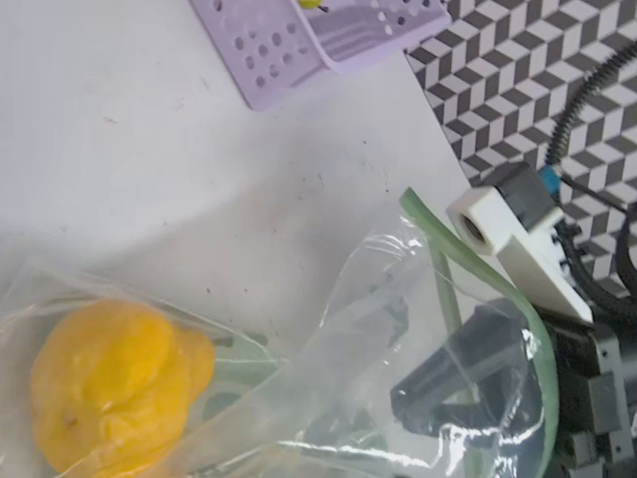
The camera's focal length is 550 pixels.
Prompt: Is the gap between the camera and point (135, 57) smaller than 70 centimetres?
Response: Yes

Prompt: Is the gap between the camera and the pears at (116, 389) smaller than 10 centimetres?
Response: No

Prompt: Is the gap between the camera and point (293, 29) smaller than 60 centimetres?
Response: Yes

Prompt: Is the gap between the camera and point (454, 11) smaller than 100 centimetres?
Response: Yes

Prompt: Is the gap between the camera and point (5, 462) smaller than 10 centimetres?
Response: No

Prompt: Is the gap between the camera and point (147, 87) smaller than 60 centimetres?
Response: Yes

